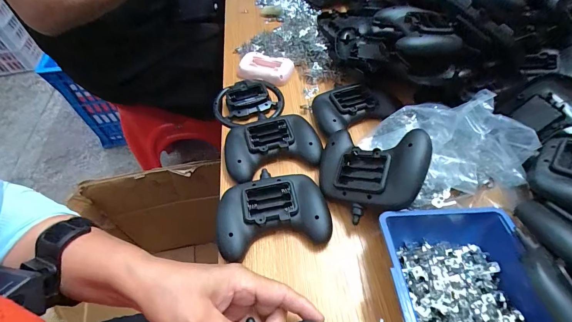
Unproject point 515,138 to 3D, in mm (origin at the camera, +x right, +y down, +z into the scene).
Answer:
(218, -22, 289)

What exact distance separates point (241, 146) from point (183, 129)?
0.509 meters

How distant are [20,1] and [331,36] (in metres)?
0.474

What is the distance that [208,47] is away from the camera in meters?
0.669

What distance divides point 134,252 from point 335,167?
0.219 metres

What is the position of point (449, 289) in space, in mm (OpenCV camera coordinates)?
(147, 116, 276)

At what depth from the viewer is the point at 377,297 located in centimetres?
29.3

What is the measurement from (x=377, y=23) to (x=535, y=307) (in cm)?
42.9

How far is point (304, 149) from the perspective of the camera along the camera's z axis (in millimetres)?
383

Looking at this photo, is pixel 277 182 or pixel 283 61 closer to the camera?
pixel 277 182

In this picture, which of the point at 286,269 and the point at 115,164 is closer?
the point at 286,269

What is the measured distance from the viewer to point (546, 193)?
293 mm

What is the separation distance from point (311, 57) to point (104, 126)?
109.7 centimetres

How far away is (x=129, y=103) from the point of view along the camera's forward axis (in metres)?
0.736

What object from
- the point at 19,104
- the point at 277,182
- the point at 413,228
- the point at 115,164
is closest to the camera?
the point at 413,228

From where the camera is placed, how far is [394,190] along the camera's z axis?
29.7 centimetres

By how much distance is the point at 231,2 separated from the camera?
0.695 metres

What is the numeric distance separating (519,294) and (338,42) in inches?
15.36

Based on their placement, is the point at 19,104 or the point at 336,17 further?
the point at 19,104

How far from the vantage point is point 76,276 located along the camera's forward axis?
0.262 meters

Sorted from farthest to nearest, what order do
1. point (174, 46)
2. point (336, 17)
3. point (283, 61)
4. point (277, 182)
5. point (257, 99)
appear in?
point (174, 46), point (336, 17), point (283, 61), point (257, 99), point (277, 182)

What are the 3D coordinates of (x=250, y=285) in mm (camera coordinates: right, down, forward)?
(-29, 100, 246)

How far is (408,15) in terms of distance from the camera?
0.407m
